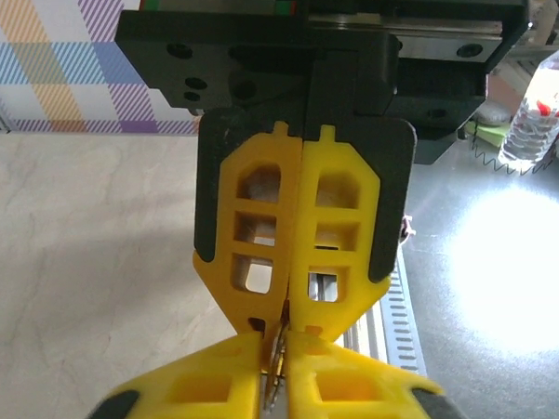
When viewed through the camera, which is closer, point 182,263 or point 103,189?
point 182,263

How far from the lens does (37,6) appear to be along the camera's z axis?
2.222ft

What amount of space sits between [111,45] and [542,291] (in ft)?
2.764

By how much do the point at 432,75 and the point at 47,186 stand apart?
28.08 inches

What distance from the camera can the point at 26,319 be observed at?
0.457m

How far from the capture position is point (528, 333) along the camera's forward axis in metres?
0.438

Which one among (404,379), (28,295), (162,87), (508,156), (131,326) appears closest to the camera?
(404,379)

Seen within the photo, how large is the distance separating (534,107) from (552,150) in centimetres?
13.1

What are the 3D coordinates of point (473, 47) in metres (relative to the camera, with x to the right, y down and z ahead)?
(0.051, -0.043, 0.098)

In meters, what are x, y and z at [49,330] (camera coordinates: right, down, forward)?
(-0.289, 0.152, 0.446)

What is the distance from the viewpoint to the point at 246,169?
0.091 meters

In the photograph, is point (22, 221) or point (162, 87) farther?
point (22, 221)

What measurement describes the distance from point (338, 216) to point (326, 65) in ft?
0.120

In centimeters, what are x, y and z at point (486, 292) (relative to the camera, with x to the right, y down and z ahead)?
(27.1, 10.8, 48.0)

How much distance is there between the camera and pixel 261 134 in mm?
89

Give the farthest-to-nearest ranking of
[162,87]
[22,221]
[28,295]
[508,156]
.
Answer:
[508,156]
[22,221]
[28,295]
[162,87]

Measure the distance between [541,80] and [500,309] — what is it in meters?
0.359

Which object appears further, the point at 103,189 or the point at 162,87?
the point at 103,189

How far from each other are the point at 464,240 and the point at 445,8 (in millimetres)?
517

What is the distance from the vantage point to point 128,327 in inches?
17.66

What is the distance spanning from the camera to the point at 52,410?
38.0 centimetres

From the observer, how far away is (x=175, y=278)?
19.76 inches

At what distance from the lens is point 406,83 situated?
106 mm
